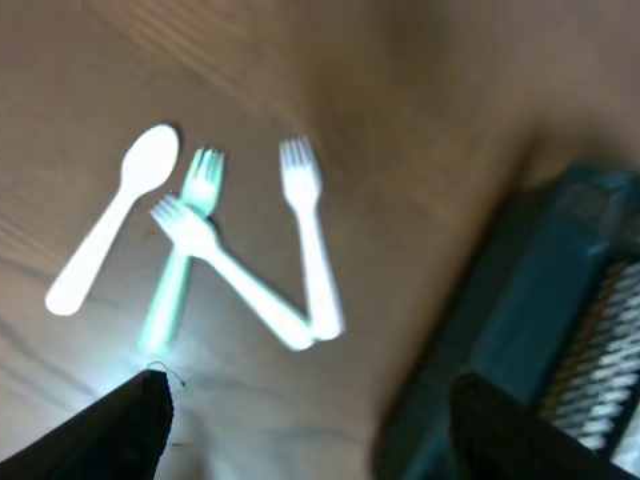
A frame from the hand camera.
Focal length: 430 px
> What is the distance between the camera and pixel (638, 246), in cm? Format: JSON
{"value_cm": 34.6}
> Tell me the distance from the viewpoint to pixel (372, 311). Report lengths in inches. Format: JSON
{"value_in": 14.0}
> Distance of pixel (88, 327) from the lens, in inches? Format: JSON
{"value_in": 12.7}
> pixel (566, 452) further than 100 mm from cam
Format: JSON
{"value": false}
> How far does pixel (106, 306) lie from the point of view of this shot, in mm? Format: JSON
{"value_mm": 323}
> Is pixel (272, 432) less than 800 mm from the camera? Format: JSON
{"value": true}
